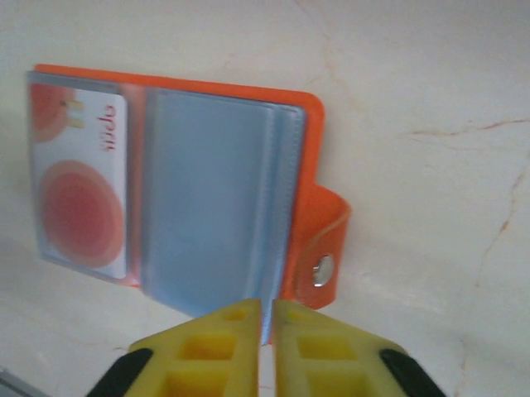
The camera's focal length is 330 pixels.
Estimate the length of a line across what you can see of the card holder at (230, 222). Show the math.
Actual span ≈ 10.0 cm
Opposite edges: (172, 306), (196, 81)
Span in the image = √((196 - 172)² + (306 - 81)²) = 226 px
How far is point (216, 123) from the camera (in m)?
0.12
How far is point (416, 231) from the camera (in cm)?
12.0
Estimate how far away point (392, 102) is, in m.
0.11
